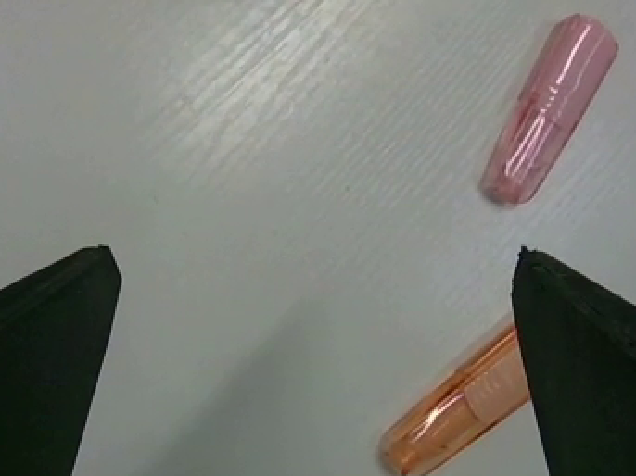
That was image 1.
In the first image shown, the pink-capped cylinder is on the right.
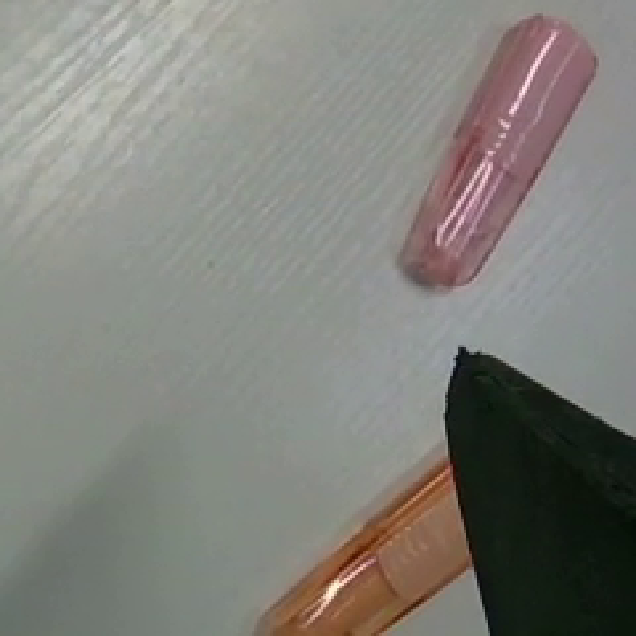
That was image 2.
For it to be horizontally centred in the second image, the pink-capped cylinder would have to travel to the left.
